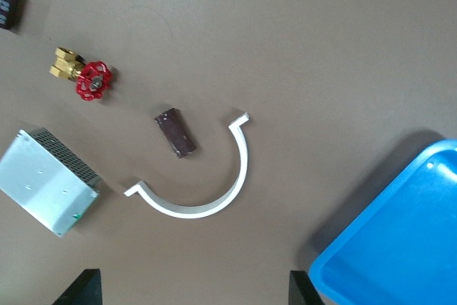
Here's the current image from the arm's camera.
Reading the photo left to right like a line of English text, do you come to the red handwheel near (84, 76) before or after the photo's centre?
Before.

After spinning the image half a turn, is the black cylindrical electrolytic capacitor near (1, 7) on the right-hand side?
Yes.

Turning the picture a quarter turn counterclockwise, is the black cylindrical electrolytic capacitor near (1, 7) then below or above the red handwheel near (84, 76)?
Below.

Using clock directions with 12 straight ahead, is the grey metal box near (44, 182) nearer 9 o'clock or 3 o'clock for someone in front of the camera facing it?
3 o'clock.

